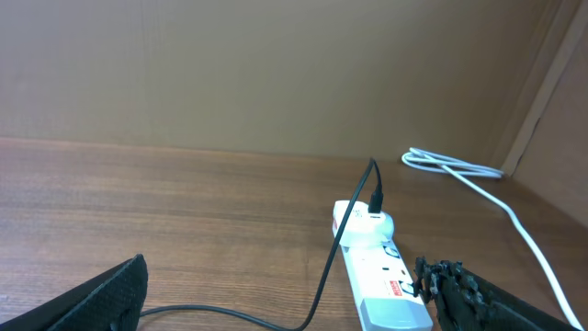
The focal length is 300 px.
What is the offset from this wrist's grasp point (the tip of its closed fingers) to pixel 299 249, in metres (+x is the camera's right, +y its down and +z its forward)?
(0.010, 0.072, 0.281)

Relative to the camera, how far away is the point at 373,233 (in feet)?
1.130

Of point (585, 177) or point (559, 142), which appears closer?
point (585, 177)

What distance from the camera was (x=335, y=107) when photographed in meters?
0.602

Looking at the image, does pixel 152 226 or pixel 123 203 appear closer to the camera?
pixel 152 226

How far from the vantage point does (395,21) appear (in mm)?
540

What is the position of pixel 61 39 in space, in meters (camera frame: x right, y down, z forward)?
(-0.409, -0.223, 0.524)

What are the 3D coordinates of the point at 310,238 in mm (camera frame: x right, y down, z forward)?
(26, 99, 397)

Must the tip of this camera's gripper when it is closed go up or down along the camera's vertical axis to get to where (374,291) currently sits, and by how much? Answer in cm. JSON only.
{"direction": "down", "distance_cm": 9.0}

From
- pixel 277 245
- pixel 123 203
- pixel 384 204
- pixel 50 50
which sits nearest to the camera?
pixel 277 245

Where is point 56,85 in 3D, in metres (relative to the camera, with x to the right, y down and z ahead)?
(-0.442, -0.150, 0.555)

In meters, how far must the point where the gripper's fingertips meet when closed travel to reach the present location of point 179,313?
0.238

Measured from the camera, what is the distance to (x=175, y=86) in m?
0.568

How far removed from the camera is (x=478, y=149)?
0.656m

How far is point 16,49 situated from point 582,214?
103.6cm

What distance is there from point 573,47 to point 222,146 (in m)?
0.696

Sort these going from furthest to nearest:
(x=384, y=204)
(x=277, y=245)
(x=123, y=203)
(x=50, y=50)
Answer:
(x=50, y=50)
(x=384, y=204)
(x=123, y=203)
(x=277, y=245)

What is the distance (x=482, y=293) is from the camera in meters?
0.072

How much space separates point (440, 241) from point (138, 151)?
55.5 centimetres

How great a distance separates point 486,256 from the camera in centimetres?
39.9

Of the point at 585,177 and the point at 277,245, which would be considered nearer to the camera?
the point at 277,245

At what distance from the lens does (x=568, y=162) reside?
54.1 centimetres

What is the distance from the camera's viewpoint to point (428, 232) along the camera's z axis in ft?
1.428

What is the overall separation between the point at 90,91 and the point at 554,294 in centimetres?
78.2

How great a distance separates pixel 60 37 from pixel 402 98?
64.7 cm

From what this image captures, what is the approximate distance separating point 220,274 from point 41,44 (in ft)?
1.755

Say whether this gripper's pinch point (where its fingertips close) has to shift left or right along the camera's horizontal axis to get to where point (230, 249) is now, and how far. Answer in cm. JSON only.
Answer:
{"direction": "left", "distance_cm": 7.4}
